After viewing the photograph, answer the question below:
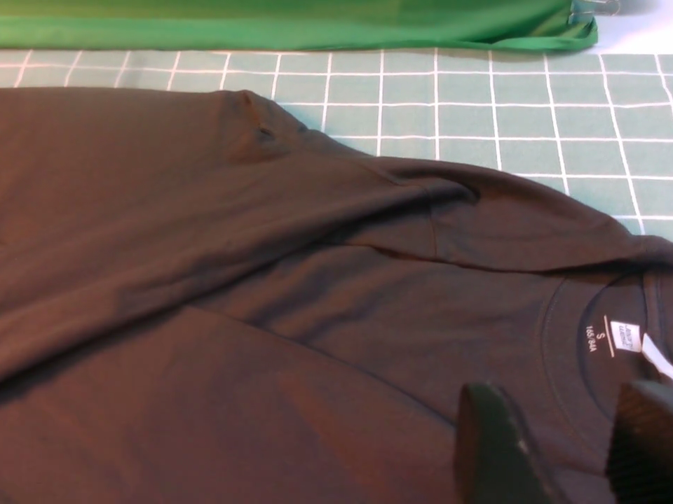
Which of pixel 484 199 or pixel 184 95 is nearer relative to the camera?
pixel 484 199

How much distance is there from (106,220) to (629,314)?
38.7cm

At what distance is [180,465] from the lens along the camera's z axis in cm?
38.5

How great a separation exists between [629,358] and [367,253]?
0.19 m

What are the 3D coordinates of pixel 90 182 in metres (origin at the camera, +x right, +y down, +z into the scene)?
(-0.200, -0.057, 0.518)

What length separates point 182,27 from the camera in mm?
615

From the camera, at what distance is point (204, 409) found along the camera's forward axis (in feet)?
1.33

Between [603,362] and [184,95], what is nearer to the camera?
[603,362]

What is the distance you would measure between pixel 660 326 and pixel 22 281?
0.44 metres

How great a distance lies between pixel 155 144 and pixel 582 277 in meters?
0.35

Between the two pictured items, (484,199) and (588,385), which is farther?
(484,199)

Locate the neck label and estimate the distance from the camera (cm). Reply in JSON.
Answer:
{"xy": [629, 335], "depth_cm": 41.8}

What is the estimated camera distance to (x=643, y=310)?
1.414ft

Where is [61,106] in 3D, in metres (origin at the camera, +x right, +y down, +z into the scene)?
(-0.243, -0.129, 0.565)

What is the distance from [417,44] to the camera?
0.60 metres

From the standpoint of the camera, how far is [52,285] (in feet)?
1.51

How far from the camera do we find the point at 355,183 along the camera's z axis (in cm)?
50.3

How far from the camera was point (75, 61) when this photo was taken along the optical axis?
0.61 meters

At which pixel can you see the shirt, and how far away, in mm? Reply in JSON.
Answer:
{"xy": [183, 265], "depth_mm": 468}
